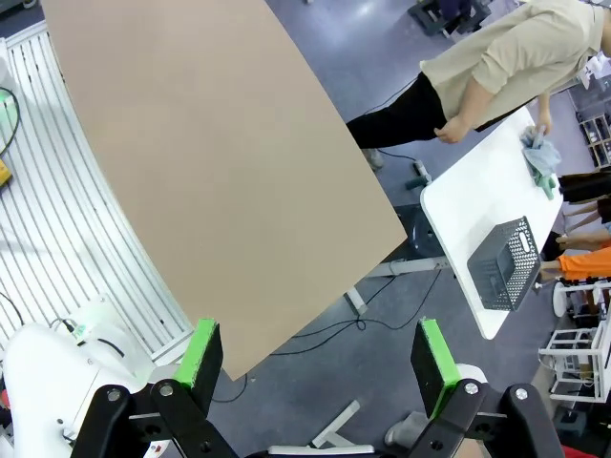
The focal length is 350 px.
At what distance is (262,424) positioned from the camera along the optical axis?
1.546 meters

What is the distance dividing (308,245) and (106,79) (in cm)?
60.2

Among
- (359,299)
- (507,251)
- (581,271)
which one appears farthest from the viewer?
(581,271)

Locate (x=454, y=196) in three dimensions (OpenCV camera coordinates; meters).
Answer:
(0.491, -0.130, 1.080)

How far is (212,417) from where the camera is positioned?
1.446 meters

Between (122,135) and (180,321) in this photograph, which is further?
(180,321)

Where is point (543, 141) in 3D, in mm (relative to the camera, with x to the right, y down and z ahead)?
(1200, -475, 1429)

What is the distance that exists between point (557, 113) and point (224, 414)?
603.0 centimetres

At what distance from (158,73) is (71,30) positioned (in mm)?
276

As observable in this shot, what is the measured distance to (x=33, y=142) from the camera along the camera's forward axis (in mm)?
638

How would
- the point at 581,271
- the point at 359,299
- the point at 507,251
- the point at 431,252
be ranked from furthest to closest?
the point at 581,271, the point at 359,299, the point at 431,252, the point at 507,251

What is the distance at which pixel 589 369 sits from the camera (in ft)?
8.425

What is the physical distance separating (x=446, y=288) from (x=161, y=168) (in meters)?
2.139

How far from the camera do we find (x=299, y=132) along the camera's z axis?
2.712 feet

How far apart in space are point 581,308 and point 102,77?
5101 millimetres

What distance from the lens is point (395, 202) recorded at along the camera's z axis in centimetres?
211.9

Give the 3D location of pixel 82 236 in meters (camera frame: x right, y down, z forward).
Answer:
(-0.517, 0.003, 0.680)

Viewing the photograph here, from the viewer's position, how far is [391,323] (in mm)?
2009

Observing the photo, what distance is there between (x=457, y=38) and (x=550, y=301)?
304.8 centimetres

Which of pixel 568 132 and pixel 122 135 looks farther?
pixel 568 132

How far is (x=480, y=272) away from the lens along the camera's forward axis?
1.019m

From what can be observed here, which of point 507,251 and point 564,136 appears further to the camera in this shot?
point 564,136

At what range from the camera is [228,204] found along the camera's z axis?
71.6 cm
